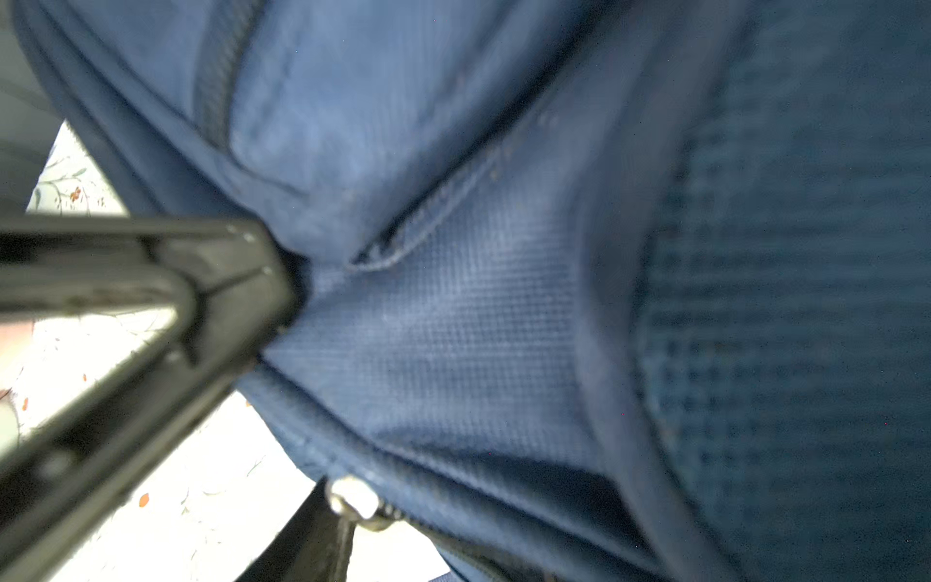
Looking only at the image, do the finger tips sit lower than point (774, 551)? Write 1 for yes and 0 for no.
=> 0
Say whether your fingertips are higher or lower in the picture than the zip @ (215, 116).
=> lower
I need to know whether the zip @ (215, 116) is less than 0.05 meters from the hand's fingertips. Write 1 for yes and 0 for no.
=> 0
